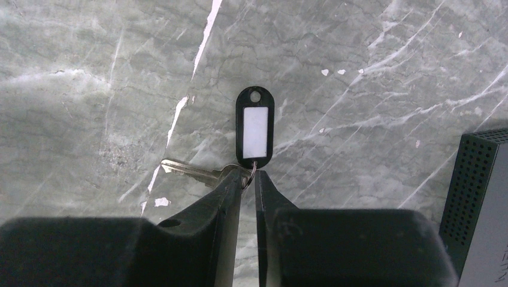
**Question:** Grasp planning: width of the black-framed white-label tag? No need to be exact. Reply in plain English.
**Answer:** The black-framed white-label tag: about 2 centimeters.

**Question:** Please report the distance between the lens and the key at [206, 176]. No need to be exact. Reply in plain English.
**Answer:** That's 15 centimeters.

**Question:** The black-framed white-label tag: how long? No need to be exact. Reply in plain English.
**Answer:** 4 centimeters or so.

**Question:** Tell me the distance from the camera to the black-framed white-label tag. No need to be exact. Reply in plain English.
**Answer:** About 14 centimeters from the camera.

